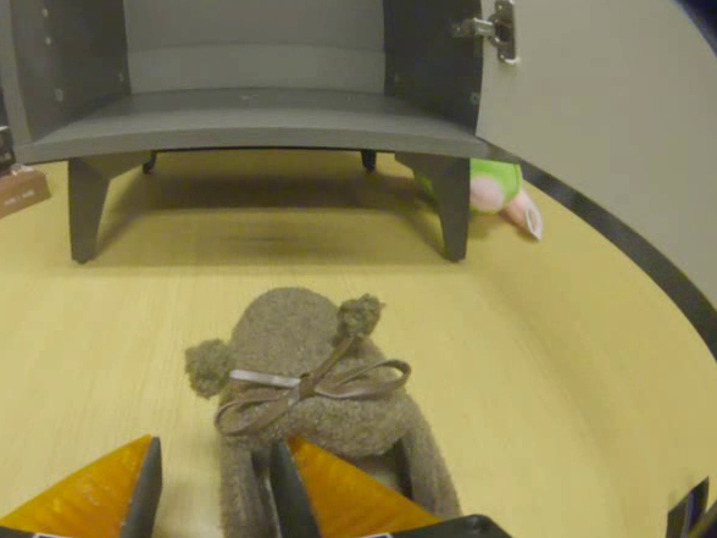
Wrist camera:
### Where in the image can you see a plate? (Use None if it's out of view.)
None

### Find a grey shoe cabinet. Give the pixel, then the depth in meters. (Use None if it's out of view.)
(249, 123), 0.24 m

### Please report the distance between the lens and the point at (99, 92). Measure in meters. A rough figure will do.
around 0.32 m

